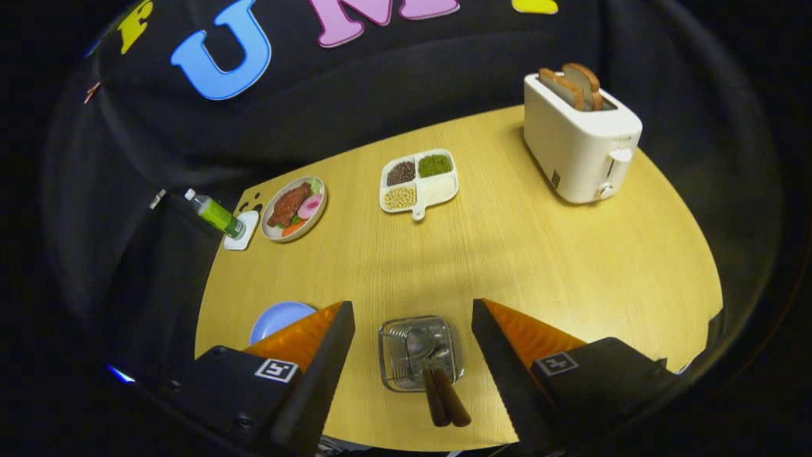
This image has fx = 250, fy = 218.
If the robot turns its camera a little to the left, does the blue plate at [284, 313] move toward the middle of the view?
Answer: yes
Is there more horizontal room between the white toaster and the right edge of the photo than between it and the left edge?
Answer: no
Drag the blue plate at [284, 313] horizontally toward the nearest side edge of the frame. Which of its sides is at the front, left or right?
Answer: left
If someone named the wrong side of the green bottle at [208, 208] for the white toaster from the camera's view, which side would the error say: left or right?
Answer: left
